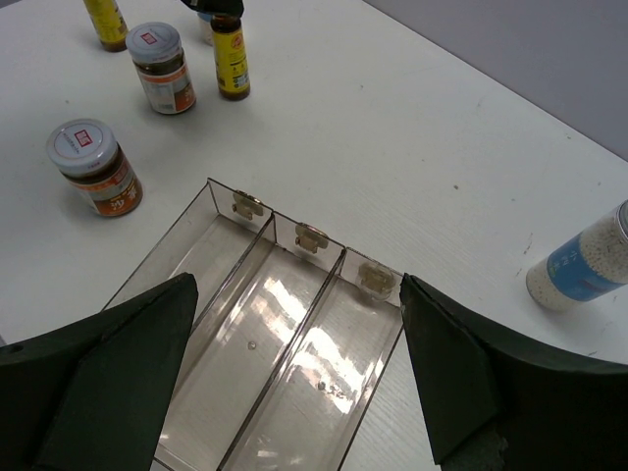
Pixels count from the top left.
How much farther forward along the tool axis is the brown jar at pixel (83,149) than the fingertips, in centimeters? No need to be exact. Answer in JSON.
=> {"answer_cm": 21}
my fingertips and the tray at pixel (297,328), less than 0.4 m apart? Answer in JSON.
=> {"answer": true}
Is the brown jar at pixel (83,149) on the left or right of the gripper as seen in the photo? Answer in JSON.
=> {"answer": "left"}
